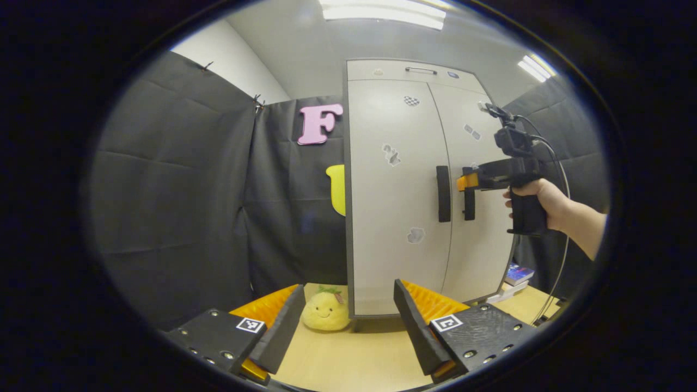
<question>is there a yellow plush toy here
Yes or no?</question>
<answer>yes</answer>
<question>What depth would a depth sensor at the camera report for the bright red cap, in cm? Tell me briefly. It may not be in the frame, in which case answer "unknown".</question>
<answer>unknown</answer>
